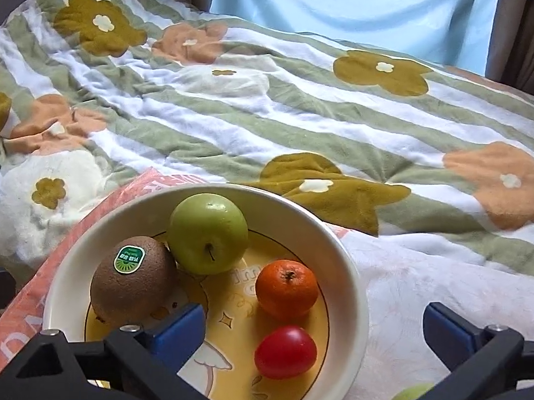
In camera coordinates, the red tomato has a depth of 0.19 metres.
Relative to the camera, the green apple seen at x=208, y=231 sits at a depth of 0.22 metres.
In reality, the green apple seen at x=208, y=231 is 0.05 metres wide.
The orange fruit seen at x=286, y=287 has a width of 0.04 metres.
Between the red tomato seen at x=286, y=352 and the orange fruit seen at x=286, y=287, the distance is 0.04 metres.
